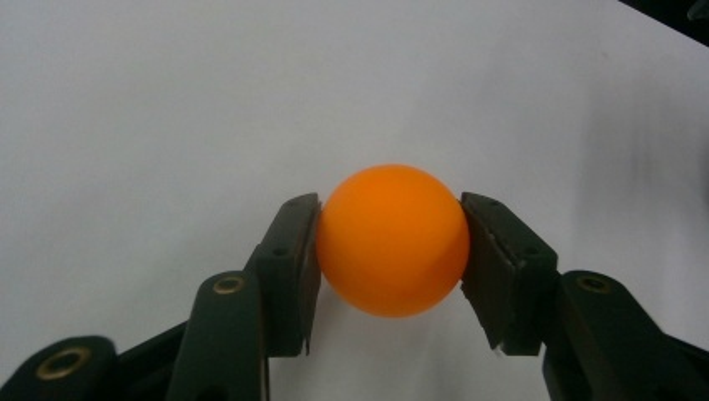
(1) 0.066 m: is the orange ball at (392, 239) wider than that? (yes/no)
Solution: No.
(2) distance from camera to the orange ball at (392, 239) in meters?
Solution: 0.073
